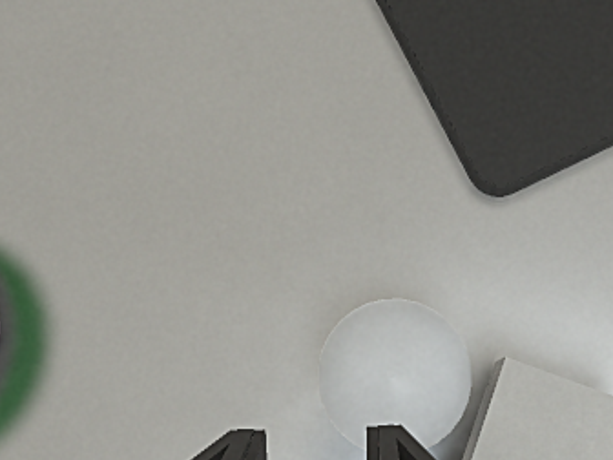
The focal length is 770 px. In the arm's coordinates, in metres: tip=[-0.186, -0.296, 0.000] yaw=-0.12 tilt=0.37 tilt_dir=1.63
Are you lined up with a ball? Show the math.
Ball: at (394, 371)
Where the gripper would land: (348, 439)
Error right in the picture ≈ 0.014 m
Error up in the picture ≈ 0.017 m
Picture right, in the arm's axes = (cos(yaw), sin(yaw)) = (cos(-0.12), sin(-0.12)) = (0.993, -0.120)
Picture up, in the arm's axes = (-sin(yaw), cos(yaw)) = (0.120, 0.993)
Move = error right × picture right + error up × picture up = 0.014 × (0.993, -0.120) + 0.017 × (0.120, 0.993) = (0.016, 0.015) m
New position = tip + move = (-0.186, -0.296) + (0.016, 0.015) = (-0.170, -0.281) m
Length of the move = √(0.016² + 0.015²) = 0.022 m
Lined up (within 0.02 m)? 0.022 ≥ 0.02, so no
